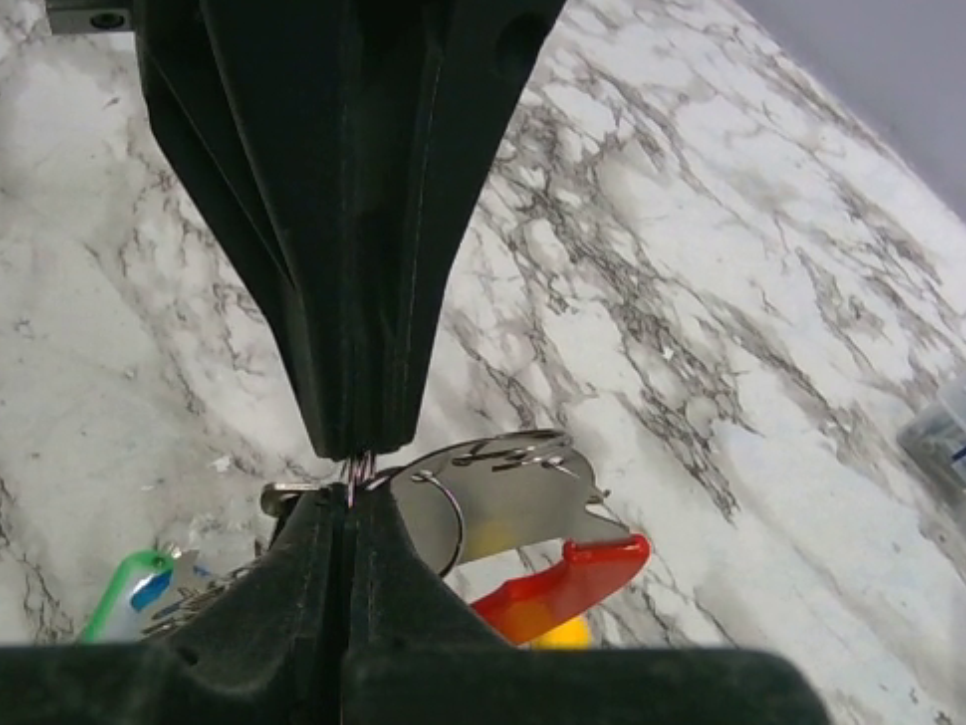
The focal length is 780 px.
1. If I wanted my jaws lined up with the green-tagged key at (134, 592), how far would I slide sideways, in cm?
left by 7.5
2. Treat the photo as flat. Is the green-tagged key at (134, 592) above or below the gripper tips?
below
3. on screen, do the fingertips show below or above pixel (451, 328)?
below
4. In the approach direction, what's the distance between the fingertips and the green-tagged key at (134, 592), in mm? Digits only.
35
